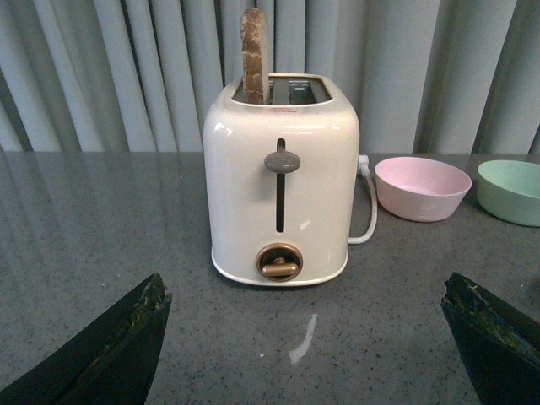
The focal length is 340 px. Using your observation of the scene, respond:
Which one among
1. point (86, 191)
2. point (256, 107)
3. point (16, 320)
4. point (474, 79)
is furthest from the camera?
point (474, 79)

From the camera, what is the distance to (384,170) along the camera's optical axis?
0.473 metres

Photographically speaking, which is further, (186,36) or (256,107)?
(186,36)

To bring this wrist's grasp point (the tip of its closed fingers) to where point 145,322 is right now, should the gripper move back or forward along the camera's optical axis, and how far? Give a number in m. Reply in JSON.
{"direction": "back", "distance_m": 0.019}

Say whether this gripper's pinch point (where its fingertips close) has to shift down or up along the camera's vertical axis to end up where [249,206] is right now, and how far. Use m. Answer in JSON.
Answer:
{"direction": "up", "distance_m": 0.022}

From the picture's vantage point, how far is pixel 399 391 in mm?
227

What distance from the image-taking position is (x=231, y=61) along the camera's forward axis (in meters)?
0.537

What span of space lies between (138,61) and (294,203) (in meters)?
0.429

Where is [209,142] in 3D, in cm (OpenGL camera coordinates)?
(-4.5, 4.9, -25.4)

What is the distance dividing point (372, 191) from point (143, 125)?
40.6cm

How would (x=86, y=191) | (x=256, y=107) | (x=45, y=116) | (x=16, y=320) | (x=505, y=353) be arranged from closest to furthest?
1. (x=505, y=353)
2. (x=256, y=107)
3. (x=16, y=320)
4. (x=86, y=191)
5. (x=45, y=116)

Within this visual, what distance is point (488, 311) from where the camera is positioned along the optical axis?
0.081 metres

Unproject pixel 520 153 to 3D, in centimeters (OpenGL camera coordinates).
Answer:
(46.8, 10.0, -62.3)

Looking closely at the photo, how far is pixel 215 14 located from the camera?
507 mm

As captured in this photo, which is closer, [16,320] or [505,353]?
[505,353]

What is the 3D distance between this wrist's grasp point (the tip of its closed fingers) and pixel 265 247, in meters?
0.173

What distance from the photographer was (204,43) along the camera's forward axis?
1.708 feet

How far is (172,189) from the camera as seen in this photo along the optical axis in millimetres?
495

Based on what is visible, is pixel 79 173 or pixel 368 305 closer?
pixel 368 305

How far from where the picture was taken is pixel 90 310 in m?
0.290

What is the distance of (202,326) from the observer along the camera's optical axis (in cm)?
27.5

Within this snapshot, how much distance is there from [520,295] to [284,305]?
0.218m

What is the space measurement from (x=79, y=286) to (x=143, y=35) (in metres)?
0.390

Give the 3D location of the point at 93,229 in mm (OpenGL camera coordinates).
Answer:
(-213, -26, -403)

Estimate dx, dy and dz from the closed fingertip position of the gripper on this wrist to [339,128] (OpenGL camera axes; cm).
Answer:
(4.2, 7.8, -14.1)

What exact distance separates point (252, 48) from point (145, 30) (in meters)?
0.316

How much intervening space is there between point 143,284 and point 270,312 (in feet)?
0.702
